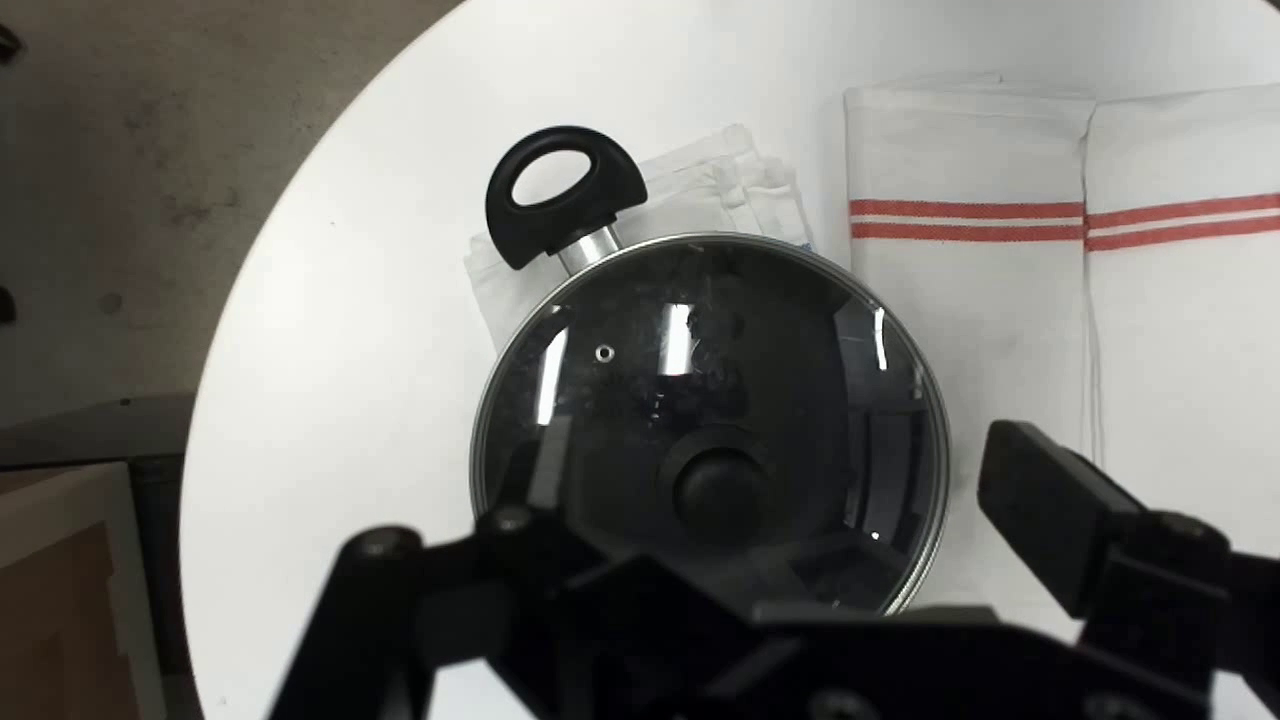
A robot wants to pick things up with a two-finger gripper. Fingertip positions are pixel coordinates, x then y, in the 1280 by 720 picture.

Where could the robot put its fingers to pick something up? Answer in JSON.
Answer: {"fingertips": [[639, 507], [787, 449]]}

